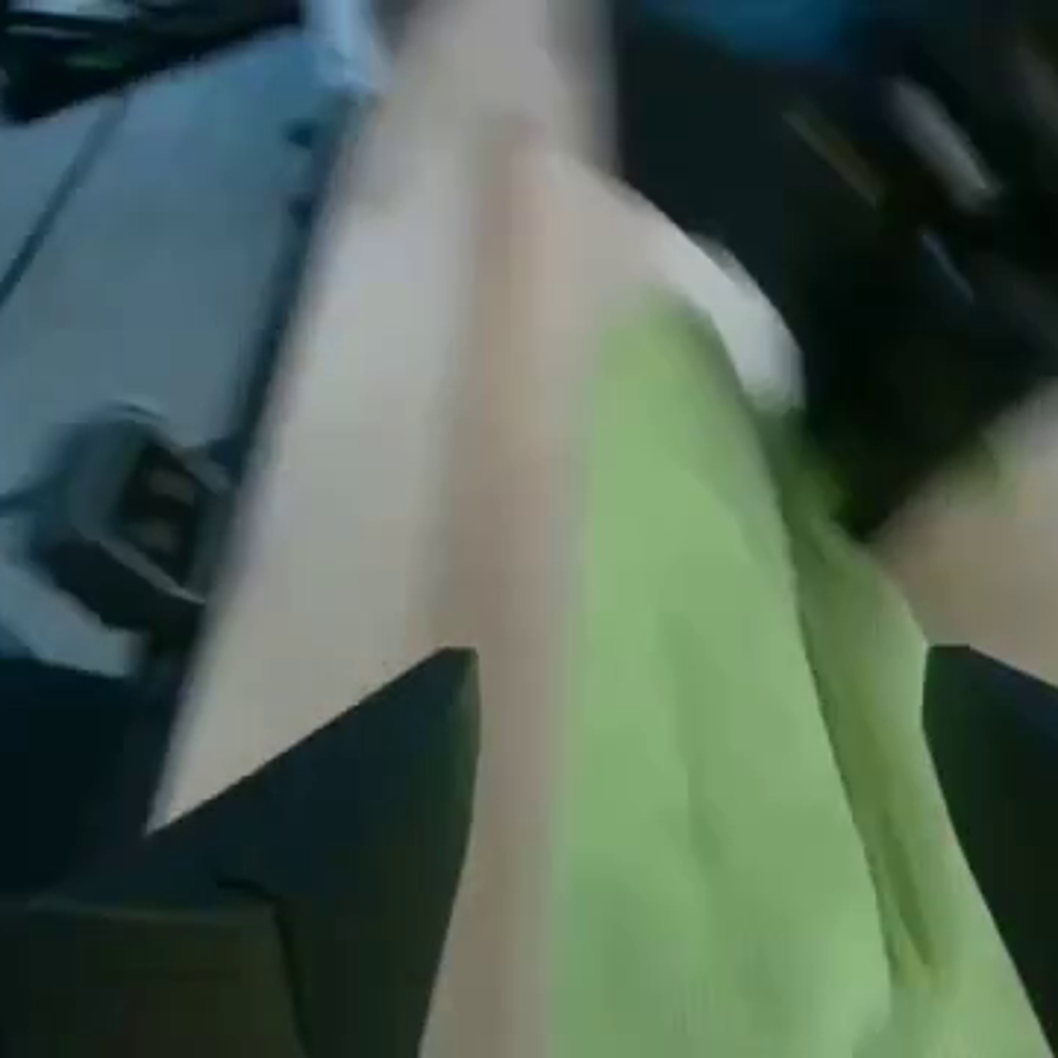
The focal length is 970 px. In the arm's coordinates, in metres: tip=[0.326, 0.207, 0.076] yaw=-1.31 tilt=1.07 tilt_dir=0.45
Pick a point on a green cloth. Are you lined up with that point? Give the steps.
Green cloth: pixel (774, 924)
Where the gripper would land if lowered vertically: (843, 904)
Gap right in the picture ≈ -0.012 m
Gap up in the picture ≈ -0.003 m
Picture right, in the arm's axes = (cos(yaw), sin(yaw)) = (cos(-1.31), sin(-1.31)) = (0.258, -0.966)
Picture up, in the arm's axes = (-sin(yaw), cos(yaw)) = (0.966, 0.258)
Move = gap right × picture right + gap up × picture up = -0.012 × (0.258, -0.966) + (-0.003) × (0.966, 0.258) = (-0.006, 0.011) m
Target = tip + move = (0.326, 0.207) + (-0.006, 0.011) = (0.320, 0.218) m
Distance to move = √((-0.006)² + 0.011²) = 0.013 m
Lined up (within 0.02 m)? 0.013 < 0.02, so yes
